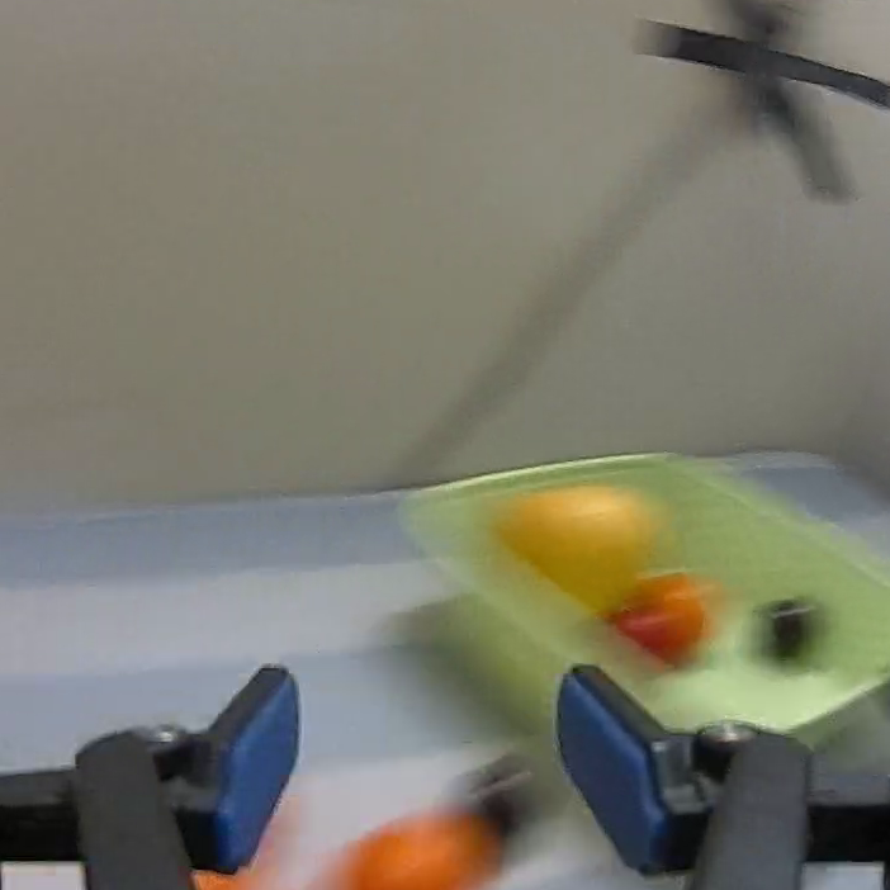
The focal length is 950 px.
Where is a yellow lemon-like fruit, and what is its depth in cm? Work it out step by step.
Position in the image: (593, 539)
Edges: (535, 492), (643, 574)
Apparent span = √((643 − 535)² + (574 − 492)²) = 136 px
Physical span ≈ 5.2 cm
Depth = focal length × physical span ÷ apparent span = 950 × 5.2 ÷ 136 = 36.3 cm
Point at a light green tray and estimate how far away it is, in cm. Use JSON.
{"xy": [516, 625], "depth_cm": 32.6}
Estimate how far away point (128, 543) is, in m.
0.391
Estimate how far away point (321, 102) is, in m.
0.386
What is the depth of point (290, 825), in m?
0.263
